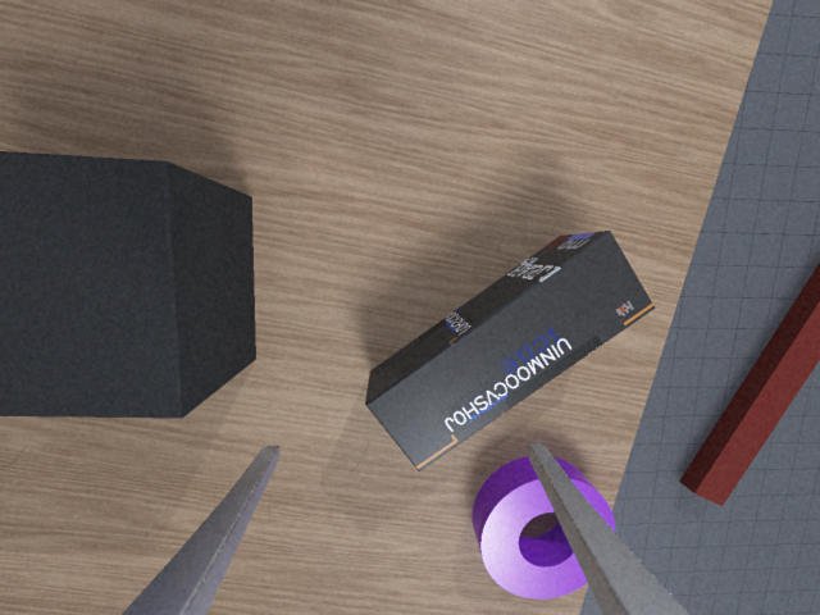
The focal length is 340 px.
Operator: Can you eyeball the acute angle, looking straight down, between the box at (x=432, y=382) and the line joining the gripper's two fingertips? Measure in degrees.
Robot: 36
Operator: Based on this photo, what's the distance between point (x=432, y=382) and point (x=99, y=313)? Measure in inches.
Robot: 4.3
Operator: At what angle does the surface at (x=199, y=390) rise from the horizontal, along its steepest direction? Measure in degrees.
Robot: 90
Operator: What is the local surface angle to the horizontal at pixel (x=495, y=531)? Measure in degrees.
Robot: 0
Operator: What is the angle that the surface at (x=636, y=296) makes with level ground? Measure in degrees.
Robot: 0
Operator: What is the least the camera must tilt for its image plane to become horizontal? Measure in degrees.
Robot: 10
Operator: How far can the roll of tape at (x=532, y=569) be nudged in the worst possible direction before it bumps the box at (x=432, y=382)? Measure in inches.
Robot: 2.0
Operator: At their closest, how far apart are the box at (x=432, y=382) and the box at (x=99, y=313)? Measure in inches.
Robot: 2.2
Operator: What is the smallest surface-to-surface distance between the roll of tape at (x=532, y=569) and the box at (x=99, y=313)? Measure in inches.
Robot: 5.5
